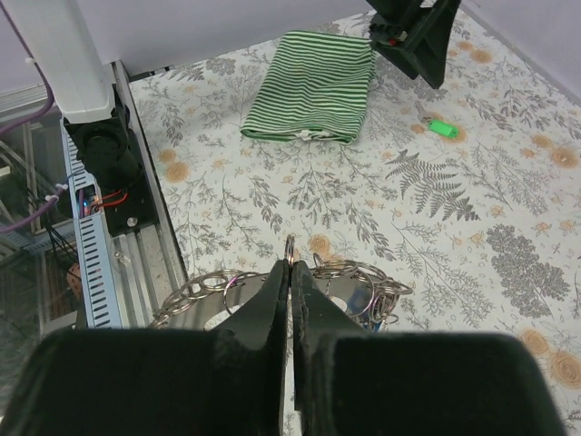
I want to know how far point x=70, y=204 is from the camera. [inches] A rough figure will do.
The depth is 21 inches.
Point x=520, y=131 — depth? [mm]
579 millimetres from the camera.
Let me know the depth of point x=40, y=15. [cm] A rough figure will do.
Depth: 32 centimetres.
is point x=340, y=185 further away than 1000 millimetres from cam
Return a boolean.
False
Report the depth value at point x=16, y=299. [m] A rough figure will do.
Point x=16, y=299 sits about 0.86 metres away.
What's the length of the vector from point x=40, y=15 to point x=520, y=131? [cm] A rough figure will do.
roughly 66 centimetres
